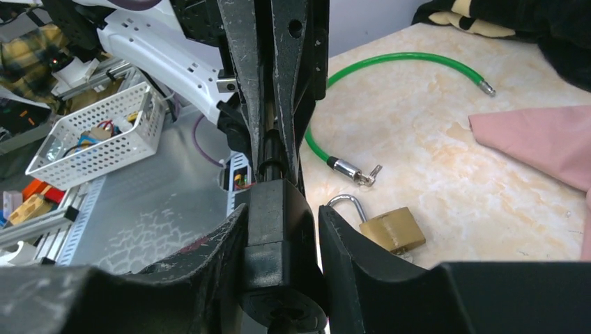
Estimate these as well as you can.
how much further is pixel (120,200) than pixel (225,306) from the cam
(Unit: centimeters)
54.6 centimetres
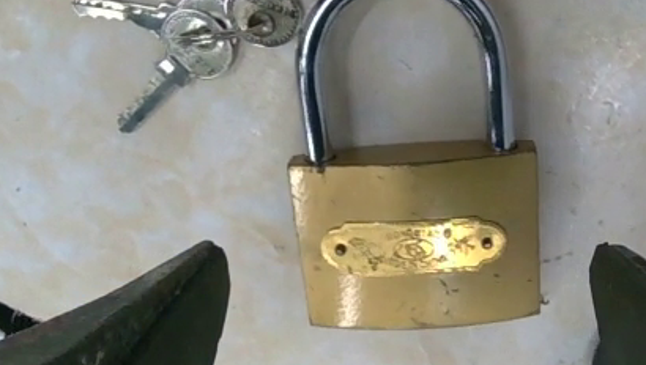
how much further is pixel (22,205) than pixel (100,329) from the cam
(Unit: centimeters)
11.8 centimetres
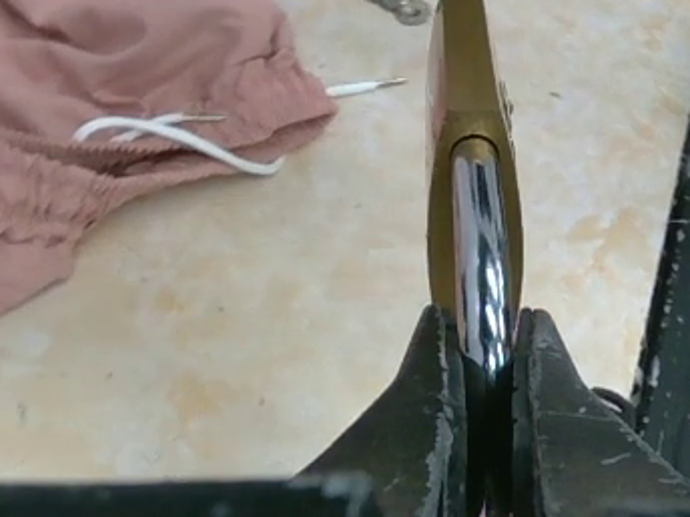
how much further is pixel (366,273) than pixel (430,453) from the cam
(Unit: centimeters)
33.2 centimetres
